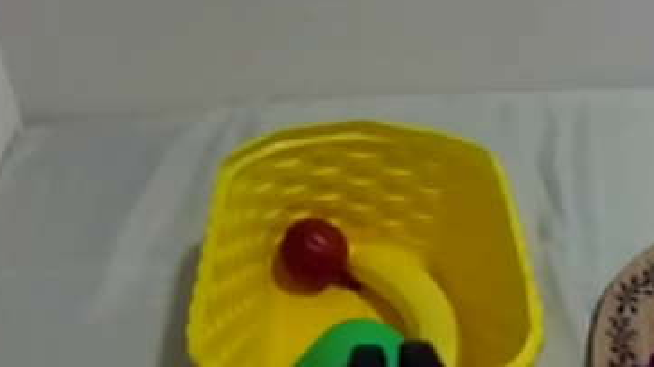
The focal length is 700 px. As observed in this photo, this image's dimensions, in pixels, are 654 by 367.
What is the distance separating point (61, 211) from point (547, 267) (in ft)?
1.387

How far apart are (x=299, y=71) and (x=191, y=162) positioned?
151 millimetres

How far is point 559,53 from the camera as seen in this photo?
0.680 metres

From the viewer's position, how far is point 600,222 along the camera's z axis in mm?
526

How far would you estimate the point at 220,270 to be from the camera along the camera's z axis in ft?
1.344

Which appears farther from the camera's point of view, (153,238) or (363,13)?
(363,13)

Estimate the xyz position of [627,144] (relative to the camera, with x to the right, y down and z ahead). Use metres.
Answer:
(0.279, -0.038, 0.604)

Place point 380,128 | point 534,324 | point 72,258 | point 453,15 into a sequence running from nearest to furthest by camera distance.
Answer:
point 534,324, point 380,128, point 72,258, point 453,15

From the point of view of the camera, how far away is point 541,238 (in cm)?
52.2

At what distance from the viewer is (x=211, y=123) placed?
694mm

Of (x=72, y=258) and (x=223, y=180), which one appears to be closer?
(x=223, y=180)

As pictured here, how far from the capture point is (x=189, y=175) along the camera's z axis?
629 mm

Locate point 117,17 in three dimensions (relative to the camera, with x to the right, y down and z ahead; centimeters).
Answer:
(-21.5, -17.0, 67.4)

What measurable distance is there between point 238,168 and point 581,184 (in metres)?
0.295

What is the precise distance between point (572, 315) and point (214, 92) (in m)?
0.434

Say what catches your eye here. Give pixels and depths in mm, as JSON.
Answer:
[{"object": "basket", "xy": [347, 135], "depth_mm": 494}, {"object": "banana", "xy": [415, 295], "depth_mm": 460}]

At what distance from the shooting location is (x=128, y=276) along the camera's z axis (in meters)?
0.532

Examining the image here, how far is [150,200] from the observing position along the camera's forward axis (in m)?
0.604
